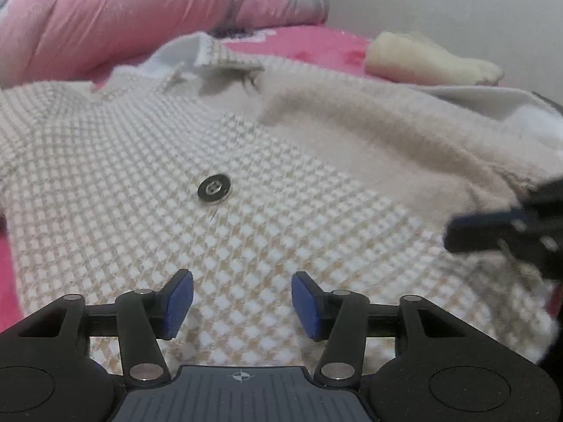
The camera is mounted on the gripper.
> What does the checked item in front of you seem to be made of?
It seems to be made of soft woven fabric.
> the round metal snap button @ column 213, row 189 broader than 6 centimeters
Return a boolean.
False
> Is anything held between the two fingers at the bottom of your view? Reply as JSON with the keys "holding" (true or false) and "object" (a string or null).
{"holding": false, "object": null}
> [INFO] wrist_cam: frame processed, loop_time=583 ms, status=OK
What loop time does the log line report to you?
The log line reports a loop time of 583 ms.
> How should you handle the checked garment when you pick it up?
Pinch a fold of the fabric gently and lift slowly, so that you don't pull on the round fastener.
